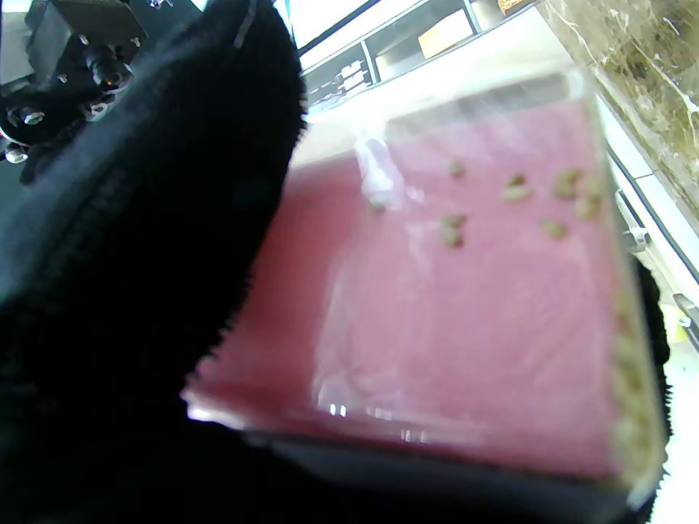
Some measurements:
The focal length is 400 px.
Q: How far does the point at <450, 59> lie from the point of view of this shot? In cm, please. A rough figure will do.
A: about 84 centimeters
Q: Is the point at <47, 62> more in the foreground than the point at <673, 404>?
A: yep
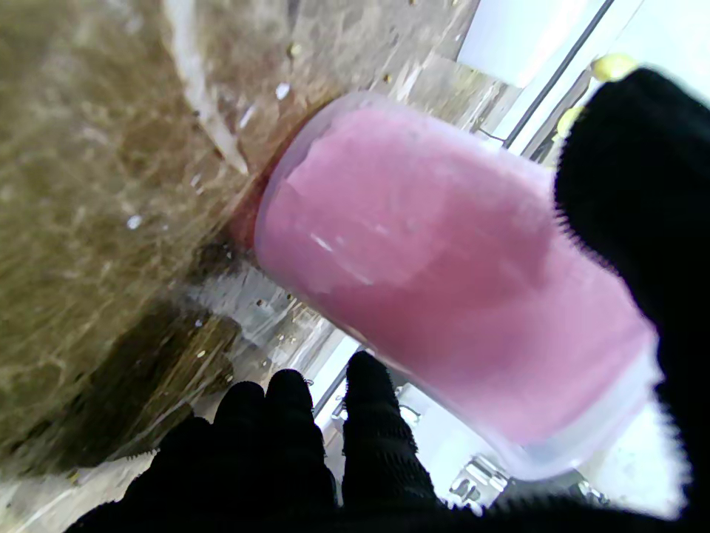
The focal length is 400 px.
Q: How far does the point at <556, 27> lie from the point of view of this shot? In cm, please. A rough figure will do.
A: about 16 centimeters
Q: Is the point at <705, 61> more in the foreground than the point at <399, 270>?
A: nope
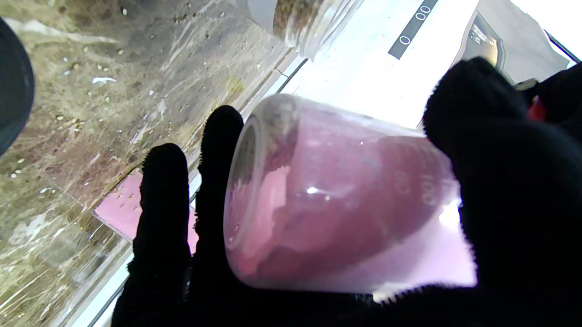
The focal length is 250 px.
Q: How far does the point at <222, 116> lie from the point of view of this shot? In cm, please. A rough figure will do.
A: about 11 centimeters
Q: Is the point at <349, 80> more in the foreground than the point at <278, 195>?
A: nope
